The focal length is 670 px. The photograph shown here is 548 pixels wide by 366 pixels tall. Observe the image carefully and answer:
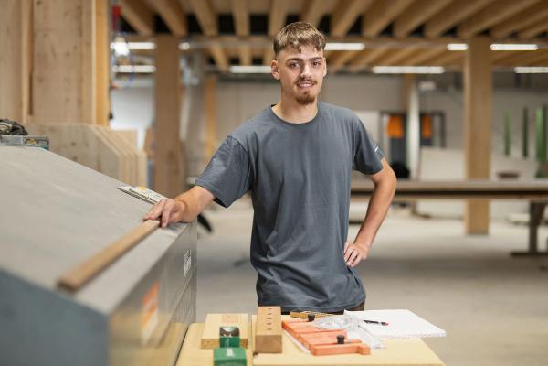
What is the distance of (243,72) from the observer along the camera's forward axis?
58.6 ft

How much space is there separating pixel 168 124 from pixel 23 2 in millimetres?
5871

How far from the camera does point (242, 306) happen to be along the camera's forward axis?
541 cm

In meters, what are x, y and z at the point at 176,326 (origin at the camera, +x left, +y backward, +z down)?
(0.24, -1.65, 0.35)

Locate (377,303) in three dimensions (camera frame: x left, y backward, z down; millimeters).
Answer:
(-861, -5586, 998)

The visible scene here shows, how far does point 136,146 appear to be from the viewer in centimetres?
455

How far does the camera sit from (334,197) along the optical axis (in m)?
2.19

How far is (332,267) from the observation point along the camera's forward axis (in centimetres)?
219

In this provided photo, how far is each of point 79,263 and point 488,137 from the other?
32.0 ft

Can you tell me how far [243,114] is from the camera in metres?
18.6

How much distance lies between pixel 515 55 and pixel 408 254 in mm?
6033

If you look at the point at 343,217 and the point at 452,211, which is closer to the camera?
the point at 343,217

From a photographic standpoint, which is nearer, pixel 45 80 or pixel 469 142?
pixel 45 80

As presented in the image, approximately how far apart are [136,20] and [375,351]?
26.4 ft

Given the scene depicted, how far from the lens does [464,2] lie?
8.30m

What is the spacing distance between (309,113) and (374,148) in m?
0.31

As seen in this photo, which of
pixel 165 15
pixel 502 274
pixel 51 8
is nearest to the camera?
pixel 51 8

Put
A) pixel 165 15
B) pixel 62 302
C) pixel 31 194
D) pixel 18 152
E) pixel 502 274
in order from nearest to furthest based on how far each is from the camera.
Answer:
pixel 62 302
pixel 31 194
pixel 18 152
pixel 502 274
pixel 165 15

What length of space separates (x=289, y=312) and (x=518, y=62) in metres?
12.6

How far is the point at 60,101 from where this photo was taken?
4043 mm

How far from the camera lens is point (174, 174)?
9.70m

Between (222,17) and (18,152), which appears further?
(222,17)

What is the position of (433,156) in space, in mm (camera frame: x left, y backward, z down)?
(-3366, -14203, -550)
